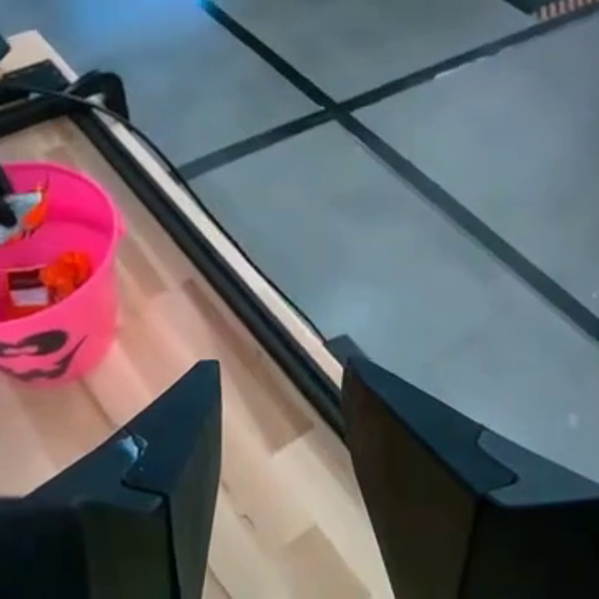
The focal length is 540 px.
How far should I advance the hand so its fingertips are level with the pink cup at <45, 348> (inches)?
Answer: Approx. 9.2 inches
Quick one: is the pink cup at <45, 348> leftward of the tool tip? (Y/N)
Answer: Y
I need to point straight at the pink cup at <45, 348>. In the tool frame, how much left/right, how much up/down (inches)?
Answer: Left: 5.8 inches / down: 4.2 inches
